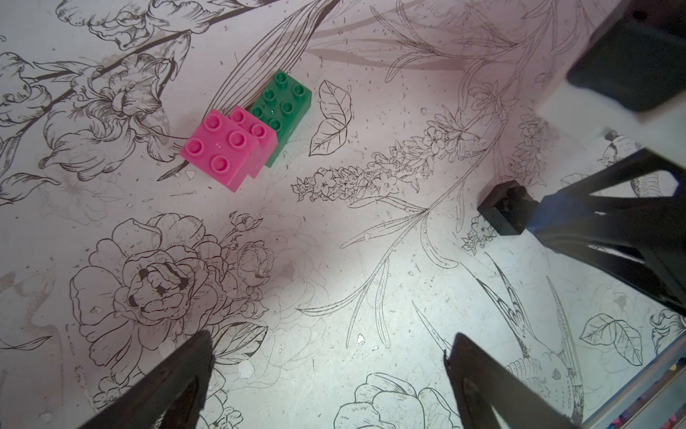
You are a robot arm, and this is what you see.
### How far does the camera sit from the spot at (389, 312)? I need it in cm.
19.6

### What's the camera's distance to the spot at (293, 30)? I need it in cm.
21.6

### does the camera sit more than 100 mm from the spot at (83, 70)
Yes

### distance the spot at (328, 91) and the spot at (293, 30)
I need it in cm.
6.0

